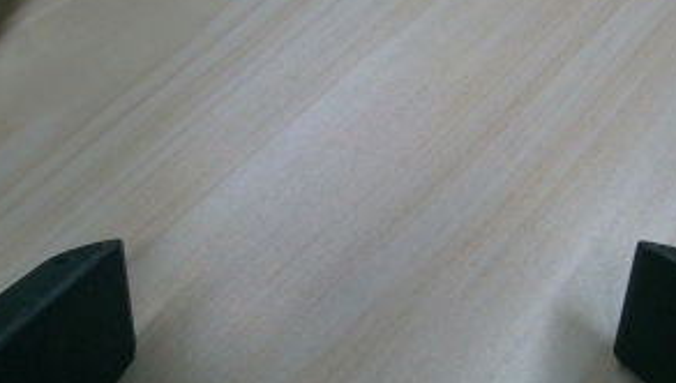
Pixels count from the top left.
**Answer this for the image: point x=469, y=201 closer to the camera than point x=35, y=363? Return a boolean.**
False

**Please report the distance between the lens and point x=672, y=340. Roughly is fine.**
The camera sees point x=672, y=340 at a depth of 7 cm.

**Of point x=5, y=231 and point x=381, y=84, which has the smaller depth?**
Comparing point x=5, y=231 with point x=381, y=84, the nearer to the camera is point x=5, y=231.

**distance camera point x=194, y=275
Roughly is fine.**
The range from the camera to point x=194, y=275 is 10 cm.

